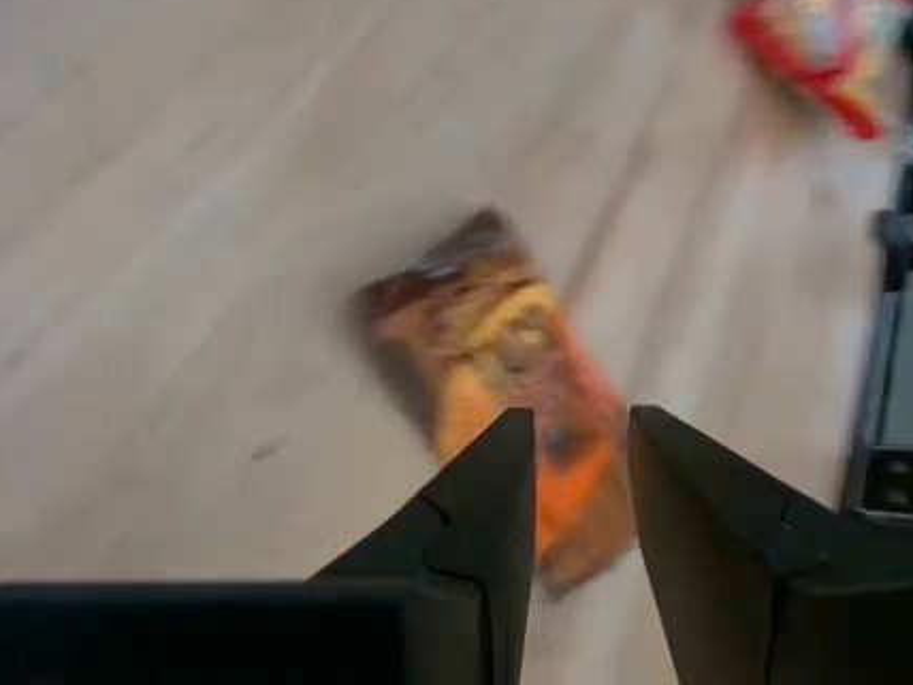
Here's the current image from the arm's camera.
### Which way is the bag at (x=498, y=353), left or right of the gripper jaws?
left

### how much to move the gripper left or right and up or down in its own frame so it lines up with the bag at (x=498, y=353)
2 centimetres to the left; 4 centimetres down

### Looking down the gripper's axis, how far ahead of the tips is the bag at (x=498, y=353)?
about 11 centimetres

